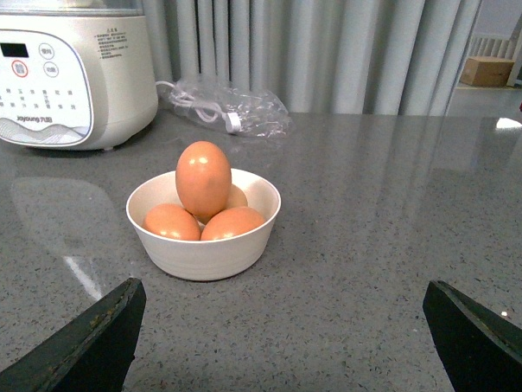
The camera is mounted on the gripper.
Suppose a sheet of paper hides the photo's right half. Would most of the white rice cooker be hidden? No.
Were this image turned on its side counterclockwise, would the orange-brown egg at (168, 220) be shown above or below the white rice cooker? Above.
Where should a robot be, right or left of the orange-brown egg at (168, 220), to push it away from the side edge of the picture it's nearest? Left.
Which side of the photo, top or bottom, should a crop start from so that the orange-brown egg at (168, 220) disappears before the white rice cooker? Bottom.
